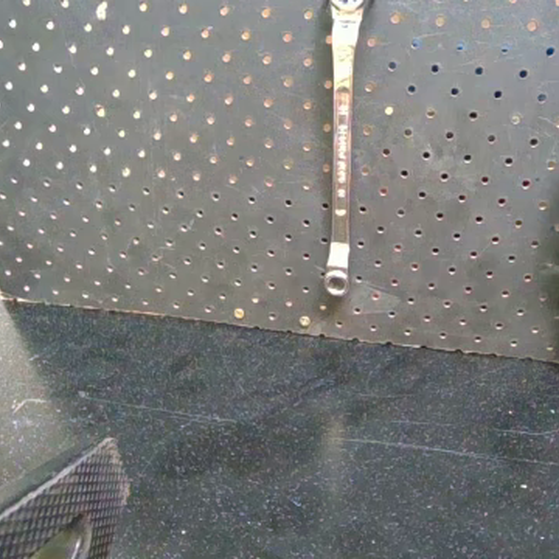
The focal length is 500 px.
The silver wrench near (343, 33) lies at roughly 28.8 cm from the camera.
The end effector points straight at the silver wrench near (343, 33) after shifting 2.1 cm left and 7.3 cm up.
